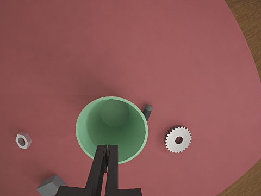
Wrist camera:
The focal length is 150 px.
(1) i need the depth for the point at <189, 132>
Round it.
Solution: 28 cm.
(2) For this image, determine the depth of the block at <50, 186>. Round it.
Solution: 26 cm.
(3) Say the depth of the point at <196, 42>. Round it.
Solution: 27 cm.
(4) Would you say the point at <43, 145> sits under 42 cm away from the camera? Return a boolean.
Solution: True
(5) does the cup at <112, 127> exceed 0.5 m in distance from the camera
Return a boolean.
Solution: False
